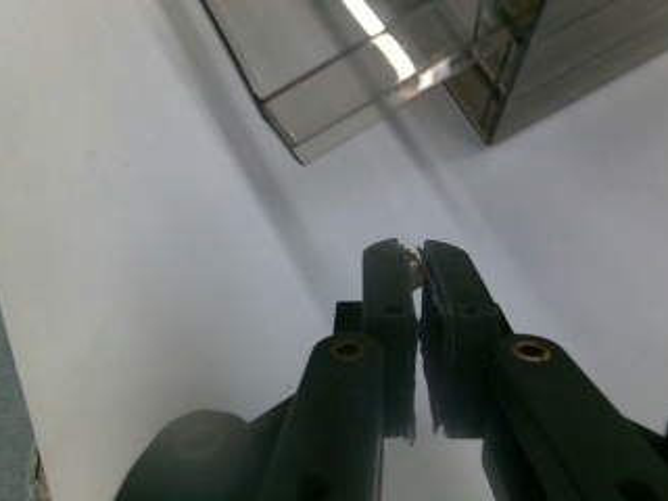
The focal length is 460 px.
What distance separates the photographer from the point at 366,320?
0.078 metres

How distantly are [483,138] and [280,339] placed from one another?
124 mm

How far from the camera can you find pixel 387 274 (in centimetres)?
9.1

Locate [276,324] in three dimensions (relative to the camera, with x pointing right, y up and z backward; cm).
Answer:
(-2.4, -3.1, -19.5)

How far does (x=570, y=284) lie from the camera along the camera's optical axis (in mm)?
177

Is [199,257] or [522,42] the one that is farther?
[199,257]

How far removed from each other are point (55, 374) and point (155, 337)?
4.8 centimetres

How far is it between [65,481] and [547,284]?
215 mm

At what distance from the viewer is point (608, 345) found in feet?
0.555

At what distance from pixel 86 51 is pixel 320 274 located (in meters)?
0.177

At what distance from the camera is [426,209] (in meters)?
0.195

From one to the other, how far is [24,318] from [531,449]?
0.232m

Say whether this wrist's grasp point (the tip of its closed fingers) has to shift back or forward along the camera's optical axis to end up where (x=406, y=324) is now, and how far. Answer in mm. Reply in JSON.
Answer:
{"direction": "back", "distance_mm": 34}

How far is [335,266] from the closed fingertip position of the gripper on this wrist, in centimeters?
8.7

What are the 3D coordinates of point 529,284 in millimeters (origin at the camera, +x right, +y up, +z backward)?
(80, -14, -180)

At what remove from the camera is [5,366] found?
28.6cm

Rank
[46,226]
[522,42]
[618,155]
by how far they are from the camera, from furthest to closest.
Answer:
[46,226]
[618,155]
[522,42]

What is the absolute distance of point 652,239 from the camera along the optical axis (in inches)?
6.88

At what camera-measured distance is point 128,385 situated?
201 mm

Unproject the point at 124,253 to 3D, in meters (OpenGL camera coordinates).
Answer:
(-0.096, -0.001, -0.216)

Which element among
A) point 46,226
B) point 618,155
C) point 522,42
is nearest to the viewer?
point 522,42

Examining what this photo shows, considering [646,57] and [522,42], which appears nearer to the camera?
[522,42]

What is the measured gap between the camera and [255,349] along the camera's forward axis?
0.195 meters

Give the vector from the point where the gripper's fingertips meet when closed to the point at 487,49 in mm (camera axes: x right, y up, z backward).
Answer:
(33, 73, -35)

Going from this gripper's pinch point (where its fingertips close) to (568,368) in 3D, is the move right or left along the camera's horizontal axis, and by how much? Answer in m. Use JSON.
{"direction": "right", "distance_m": 0.017}

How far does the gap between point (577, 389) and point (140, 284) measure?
0.193 metres

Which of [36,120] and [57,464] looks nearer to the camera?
[57,464]
